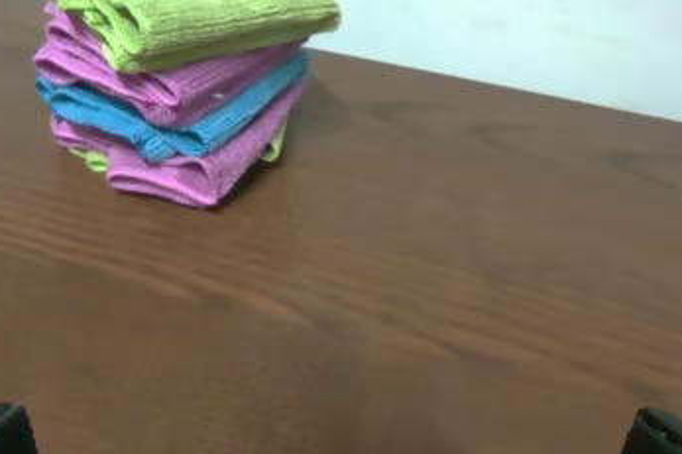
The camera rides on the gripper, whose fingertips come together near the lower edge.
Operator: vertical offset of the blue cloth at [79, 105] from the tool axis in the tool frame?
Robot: down by 0.034 m
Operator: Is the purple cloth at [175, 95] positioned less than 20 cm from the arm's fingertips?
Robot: no
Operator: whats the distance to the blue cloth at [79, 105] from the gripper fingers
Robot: 0.325 m
